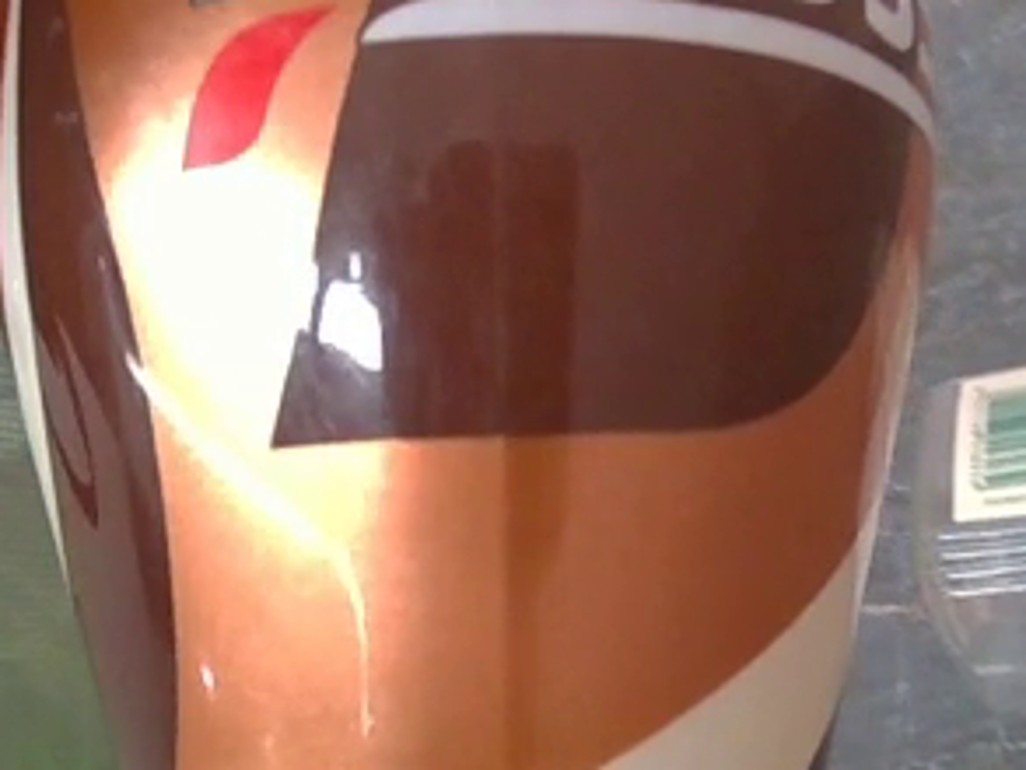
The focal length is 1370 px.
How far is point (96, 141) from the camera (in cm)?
6.2
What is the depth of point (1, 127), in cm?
6.8
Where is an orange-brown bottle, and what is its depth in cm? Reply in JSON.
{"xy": [446, 43], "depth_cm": 5.9}
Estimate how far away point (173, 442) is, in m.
0.06
